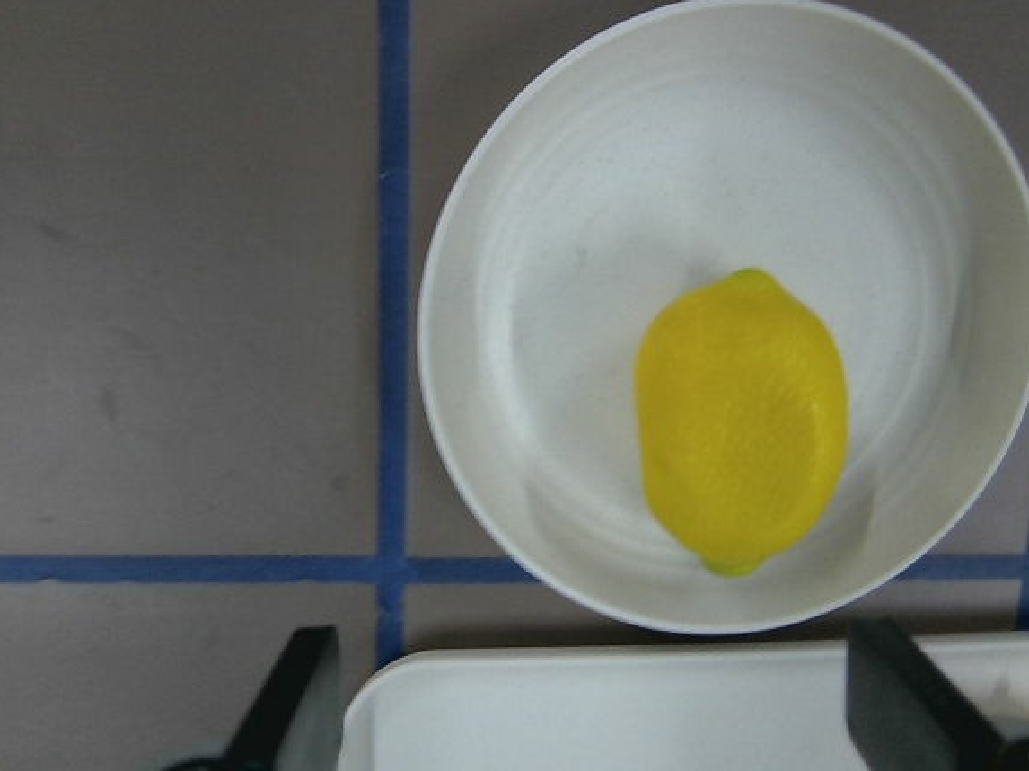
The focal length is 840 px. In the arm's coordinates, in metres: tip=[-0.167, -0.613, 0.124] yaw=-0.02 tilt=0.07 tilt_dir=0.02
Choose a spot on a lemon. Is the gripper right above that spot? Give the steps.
Lemon: pixel (740, 380)
Going straight down, the gripper lands at: (536, 473)
Gap right in the image ≈ 0.057 m
Gap up in the image ≈ 0.035 m
Image right, in the arm's axes = (cos(yaw), sin(yaw)) = (cos(-0.02), sin(-0.02)) = (1.000, -0.020)
Image up, in the arm's axes = (-sin(yaw), cos(yaw)) = (0.020, 1.000)
Move = gap right × image right + gap up × image up = 0.057 × (1.000, -0.020) + 0.035 × (0.020, 1.000) = (0.058, 0.034) m
New position = tip + move = (-0.167, -0.613) + (0.058, 0.034) = (-0.109, -0.579) m
Distance to move = √(0.058² + 0.034²) = 0.067 m
Lined up (within 0.02 m)? 0.067 ≥ 0.02, so no
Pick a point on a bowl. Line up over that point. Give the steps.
Bowl: pixel (721, 133)
Going straight down, the gripper lands at: (536, 473)
Gap right in the image ≈ 0.062 m
Gap up in the image ≈ 0.109 m
Image right, in the arm's axes = (cos(yaw), sin(yaw)) = (cos(-0.02), sin(-0.02)) = (1.000, -0.020)
Image up, in the arm's axes = (-sin(yaw), cos(yaw)) = (0.020, 1.000)
Move = gap right × image right + gap up × image up = 0.062 × (1.000, -0.020) + 0.109 × (0.020, 1.000) = (0.064, 0.108) m
New position = tip + move = (-0.167, -0.613) + (0.064, 0.108) = (-0.103, -0.505) m
Distance to move = √(0.064² + 0.108²) = 0.126 m
Already lined up (within 0.02 m)? 0.126 ≥ 0.02, so no
